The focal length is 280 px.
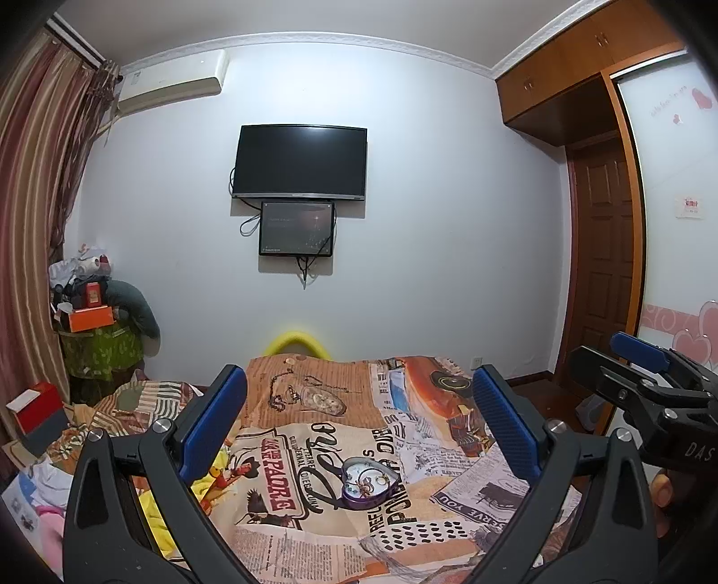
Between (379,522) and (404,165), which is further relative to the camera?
(404,165)

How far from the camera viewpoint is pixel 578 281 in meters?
1.694

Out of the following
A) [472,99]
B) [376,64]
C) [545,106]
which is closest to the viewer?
[545,106]

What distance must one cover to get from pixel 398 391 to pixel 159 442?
87.1cm

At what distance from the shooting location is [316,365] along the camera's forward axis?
2.978ft

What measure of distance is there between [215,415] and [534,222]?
89.07 inches

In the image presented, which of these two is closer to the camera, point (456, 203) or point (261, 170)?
point (261, 170)

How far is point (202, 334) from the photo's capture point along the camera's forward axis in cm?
145.6

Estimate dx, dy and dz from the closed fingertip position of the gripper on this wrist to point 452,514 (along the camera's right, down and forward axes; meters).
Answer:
(0.138, 0.303, 0.163)

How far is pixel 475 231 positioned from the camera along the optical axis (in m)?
1.687

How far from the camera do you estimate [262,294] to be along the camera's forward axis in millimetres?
1500

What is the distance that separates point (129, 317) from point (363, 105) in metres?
1.911

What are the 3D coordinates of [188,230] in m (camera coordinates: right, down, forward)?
(-1.010, -0.348, 1.373)

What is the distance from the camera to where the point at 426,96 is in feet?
4.977

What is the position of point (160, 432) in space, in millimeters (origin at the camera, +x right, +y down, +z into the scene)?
(-66, 47, 64)

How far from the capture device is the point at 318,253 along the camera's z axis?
1453mm

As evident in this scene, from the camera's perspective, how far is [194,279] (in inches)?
55.63

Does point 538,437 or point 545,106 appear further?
point 545,106

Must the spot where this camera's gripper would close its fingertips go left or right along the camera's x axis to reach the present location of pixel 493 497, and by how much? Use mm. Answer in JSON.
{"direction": "right", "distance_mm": 233}

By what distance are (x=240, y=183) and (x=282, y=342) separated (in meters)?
0.921

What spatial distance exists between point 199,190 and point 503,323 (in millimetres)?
2210

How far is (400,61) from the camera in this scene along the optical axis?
1.448 meters

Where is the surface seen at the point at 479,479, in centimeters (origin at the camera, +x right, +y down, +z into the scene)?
(23.0, 36.3, 40.0)

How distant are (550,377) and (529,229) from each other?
1294mm

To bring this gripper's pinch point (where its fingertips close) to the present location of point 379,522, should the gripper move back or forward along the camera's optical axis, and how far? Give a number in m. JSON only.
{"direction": "forward", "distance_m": 0.165}

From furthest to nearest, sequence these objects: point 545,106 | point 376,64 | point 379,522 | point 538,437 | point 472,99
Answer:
point 472,99 → point 376,64 → point 545,106 → point 379,522 → point 538,437

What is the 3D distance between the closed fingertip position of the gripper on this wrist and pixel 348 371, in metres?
0.836
